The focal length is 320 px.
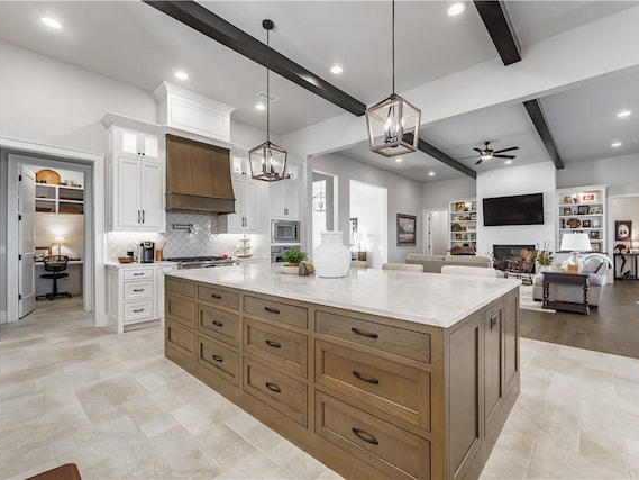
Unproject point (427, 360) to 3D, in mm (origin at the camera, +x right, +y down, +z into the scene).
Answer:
(424, 472, 1238)

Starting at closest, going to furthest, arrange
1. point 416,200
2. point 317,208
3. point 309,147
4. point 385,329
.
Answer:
point 385,329 → point 309,147 → point 317,208 → point 416,200

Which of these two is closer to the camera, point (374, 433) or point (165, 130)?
point (374, 433)

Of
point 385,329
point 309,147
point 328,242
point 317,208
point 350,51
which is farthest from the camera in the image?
point 317,208

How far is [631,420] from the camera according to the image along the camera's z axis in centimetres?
197

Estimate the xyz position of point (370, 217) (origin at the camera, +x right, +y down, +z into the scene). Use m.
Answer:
(1.58, -0.70, 9.86)

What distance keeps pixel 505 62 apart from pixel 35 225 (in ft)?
26.9

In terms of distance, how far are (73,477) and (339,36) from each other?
3.82 m

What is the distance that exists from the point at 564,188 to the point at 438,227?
4.34 meters

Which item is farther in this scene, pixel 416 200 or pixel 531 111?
pixel 416 200

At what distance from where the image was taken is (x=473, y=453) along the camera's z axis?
1.46 m

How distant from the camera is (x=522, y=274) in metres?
8.74

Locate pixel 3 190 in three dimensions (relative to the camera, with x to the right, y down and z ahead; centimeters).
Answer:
(-452, -71, 463)

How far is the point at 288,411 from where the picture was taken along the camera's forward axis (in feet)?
5.93

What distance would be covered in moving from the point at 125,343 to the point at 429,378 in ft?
11.8

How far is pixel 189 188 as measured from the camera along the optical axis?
4.66 metres

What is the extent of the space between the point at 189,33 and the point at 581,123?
655 cm

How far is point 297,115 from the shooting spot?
5437 mm

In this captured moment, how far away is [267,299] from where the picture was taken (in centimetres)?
195

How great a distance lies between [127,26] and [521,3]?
3780 millimetres

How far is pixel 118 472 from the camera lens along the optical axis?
1.60m

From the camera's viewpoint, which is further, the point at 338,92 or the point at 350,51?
the point at 338,92

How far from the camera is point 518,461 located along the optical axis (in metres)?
1.63
